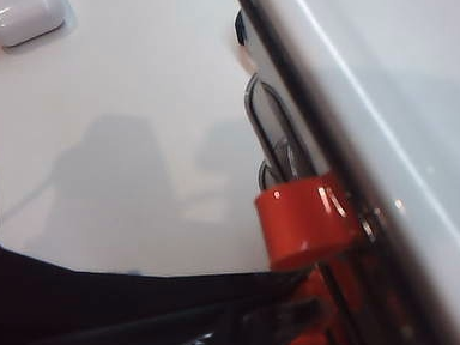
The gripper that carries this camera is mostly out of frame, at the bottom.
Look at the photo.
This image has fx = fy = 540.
The axial distance from the jaws to the small white oblong case at [19, 2] is 23.4 cm.
Measured against the claw, the small white oblong case at [19, 2] lies left.
